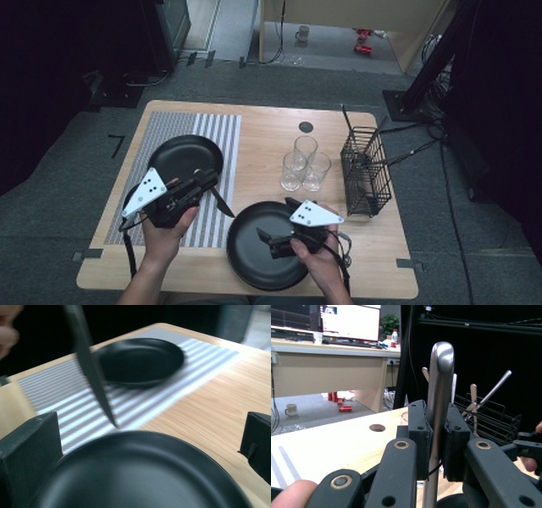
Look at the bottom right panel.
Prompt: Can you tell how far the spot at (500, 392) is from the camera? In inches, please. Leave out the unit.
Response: 46.5

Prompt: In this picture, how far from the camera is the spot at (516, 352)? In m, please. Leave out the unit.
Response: 1.068

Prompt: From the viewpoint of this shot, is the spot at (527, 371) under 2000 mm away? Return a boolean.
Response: true

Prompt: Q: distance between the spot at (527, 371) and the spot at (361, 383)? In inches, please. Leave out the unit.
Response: 56.6

